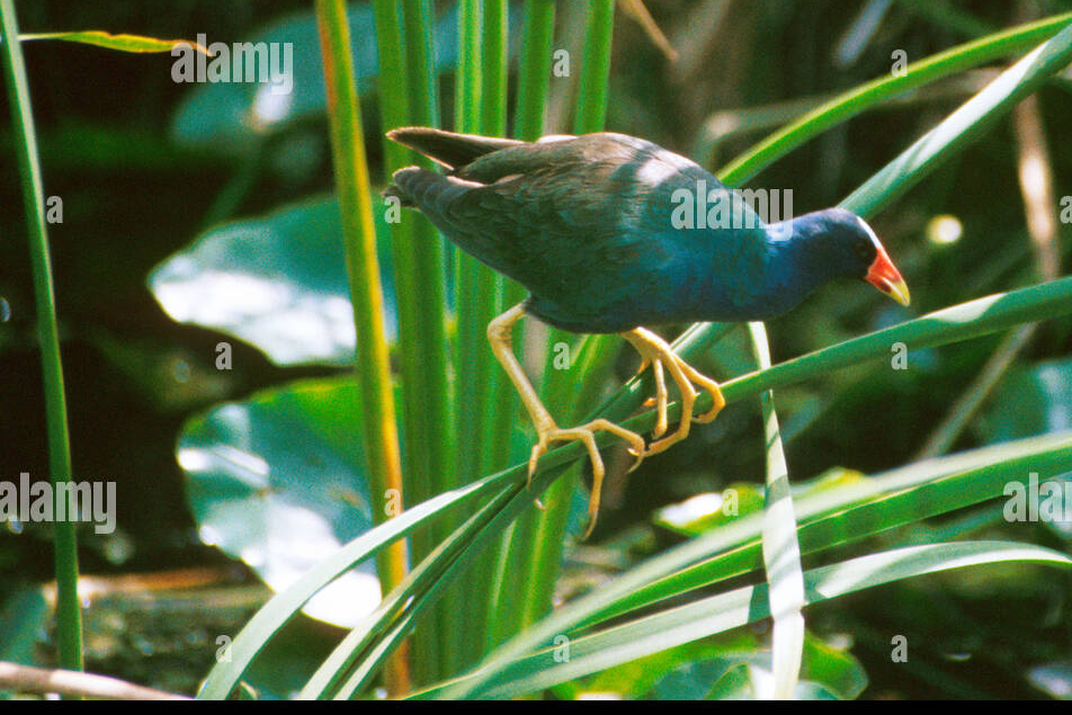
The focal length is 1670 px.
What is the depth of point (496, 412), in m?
0.998
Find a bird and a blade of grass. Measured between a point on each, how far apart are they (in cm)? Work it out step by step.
Bird: at (627, 258), depth: about 86.9 cm
Blade of grass: at (908, 501), depth: about 81.6 cm
Difference across the image: about 18.5 cm
Depth difference = 86.9 - 81.6 = 5.3 cm
Straight-line distance = sqrt(difference across the image^2 + depth difference^2) = sqrt(18.5^2 + 5.3^2) = 19.2 cm
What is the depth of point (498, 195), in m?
0.894
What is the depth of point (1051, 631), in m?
1.278
